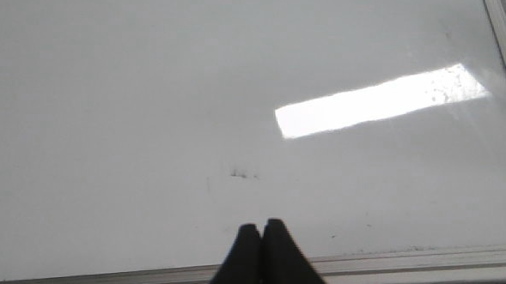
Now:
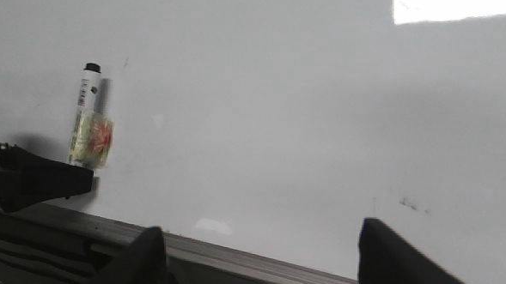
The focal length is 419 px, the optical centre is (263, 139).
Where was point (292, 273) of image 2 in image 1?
[132, 281]
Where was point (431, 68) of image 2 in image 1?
[241, 55]
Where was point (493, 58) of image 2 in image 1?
[287, 38]
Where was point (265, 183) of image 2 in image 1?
[99, 194]
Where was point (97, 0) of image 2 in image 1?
out of view
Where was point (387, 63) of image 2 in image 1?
[205, 59]
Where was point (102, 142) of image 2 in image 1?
out of view
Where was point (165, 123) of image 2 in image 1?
out of view
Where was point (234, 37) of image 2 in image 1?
[66, 67]
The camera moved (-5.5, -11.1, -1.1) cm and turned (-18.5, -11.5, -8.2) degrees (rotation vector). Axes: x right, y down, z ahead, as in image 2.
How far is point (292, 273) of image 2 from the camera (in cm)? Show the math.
Same point in image 1: (132, 281)
Lens distortion: small
Corrected for the turn = (132, 281) rotated by (18.5, 11.5, 8.2) degrees = (216, 125)
Disparity in y = 125 - 273 = -148 px
Pixels from centre = 125 - 139 = -14 px
Depth = (focal length · move down - pixels from centre · move ahead) / disparity = (419 · (-11.1) - (-14) · (-1.1)) / (-148) = (-4650.9 - 15.4) / (-148) = -4666.3 / (-148) = 31.5 cm
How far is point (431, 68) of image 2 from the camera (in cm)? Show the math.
Same point in image 1: (241, 55)
Lens distortion: small
Corrected for the turn = (241, 55) rotated by (18.5, 11.5, 8.2) degrees = (354, -100)
Disparity in y = -100 - 68 = -168 px
Pixels from centre = -100 - 139 = -239 px
Depth = (focal length · move down - pixels from centre · move ahead) / disparity = (419 · (-11.1) - (-239) · (-1.1)) / (-168) = (-4650.9 - 262.9) / (-168) = -4913.8 / (-168) = 29.2 cm
